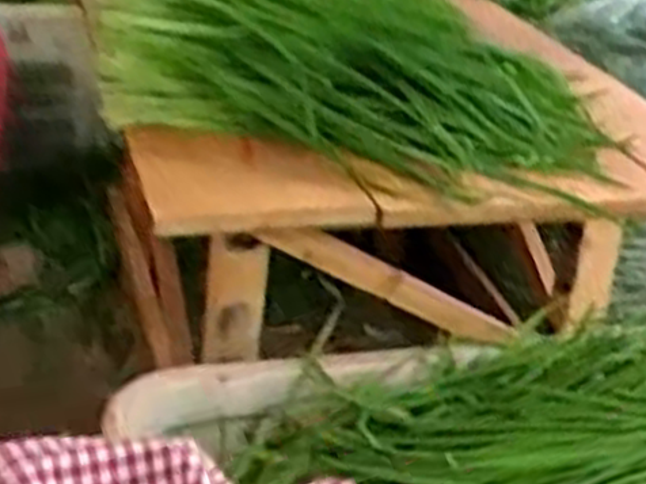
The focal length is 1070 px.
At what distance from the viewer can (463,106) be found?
111.2 cm

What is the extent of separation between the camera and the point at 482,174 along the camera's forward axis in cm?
101.8

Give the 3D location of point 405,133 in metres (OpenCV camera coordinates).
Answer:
(0.082, -0.108, 1.063)

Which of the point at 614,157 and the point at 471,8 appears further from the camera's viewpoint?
the point at 471,8

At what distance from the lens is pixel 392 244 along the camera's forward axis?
5.022 ft

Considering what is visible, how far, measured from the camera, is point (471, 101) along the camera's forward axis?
1.111 metres

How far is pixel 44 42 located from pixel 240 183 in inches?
41.11

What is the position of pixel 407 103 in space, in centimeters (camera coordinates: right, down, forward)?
(8.6, -14.0, 107.9)

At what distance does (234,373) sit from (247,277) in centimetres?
16.2

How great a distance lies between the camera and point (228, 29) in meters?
1.111

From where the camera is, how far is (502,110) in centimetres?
110.2

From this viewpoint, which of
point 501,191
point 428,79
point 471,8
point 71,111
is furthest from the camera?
point 71,111

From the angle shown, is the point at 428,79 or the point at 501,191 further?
the point at 428,79

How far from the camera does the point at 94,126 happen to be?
1.994m

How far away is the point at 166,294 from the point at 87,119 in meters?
0.416

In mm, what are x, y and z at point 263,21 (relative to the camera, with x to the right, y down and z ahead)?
(-60, -224, 1089)

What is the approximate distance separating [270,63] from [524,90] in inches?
11.93

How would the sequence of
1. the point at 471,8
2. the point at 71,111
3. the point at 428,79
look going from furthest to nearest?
the point at 71,111, the point at 471,8, the point at 428,79

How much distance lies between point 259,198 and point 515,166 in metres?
0.254

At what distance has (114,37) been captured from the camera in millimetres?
1063

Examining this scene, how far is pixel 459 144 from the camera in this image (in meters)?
1.046

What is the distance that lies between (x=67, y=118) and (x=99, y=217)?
0.365 m

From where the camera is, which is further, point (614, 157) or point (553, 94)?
point (553, 94)
